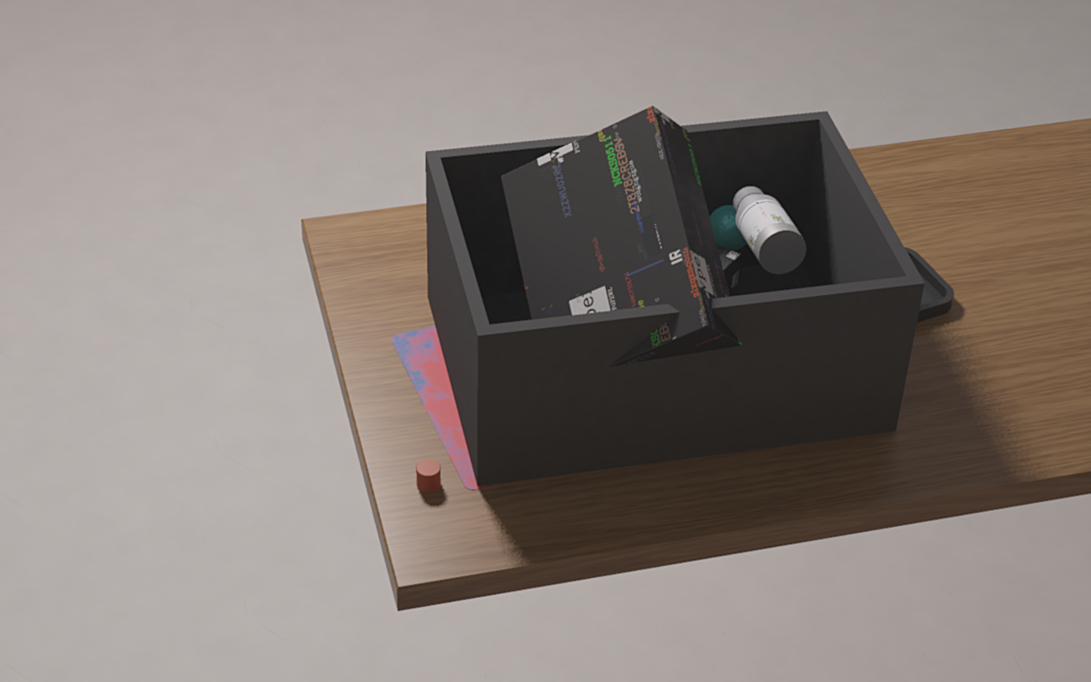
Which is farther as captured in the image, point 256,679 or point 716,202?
point 256,679

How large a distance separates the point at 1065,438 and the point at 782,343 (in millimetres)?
295

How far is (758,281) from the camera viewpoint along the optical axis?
1.912 m

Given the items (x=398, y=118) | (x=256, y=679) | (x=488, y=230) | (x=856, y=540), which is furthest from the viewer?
(x=398, y=118)

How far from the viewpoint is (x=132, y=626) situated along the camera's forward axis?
8.173ft

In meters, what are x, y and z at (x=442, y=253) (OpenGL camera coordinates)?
(-0.091, 0.077, -1.738)

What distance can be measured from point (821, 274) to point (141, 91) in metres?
1.843

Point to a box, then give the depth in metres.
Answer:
(622, 234), 1.658 metres

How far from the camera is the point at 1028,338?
6.112 ft

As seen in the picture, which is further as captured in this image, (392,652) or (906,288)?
(392,652)

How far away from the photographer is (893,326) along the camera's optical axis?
167.4 cm

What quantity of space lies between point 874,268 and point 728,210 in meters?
0.166

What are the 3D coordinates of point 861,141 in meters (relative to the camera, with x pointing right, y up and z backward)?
(0.536, 0.338, -3.348)

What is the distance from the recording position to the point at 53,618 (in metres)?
2.497

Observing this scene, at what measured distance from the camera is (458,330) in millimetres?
1691

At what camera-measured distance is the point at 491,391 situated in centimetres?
162.6

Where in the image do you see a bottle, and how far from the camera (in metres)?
(768,231), 1.730 metres

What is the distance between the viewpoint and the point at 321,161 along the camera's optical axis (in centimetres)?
326.4

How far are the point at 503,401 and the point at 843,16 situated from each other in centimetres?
220.3
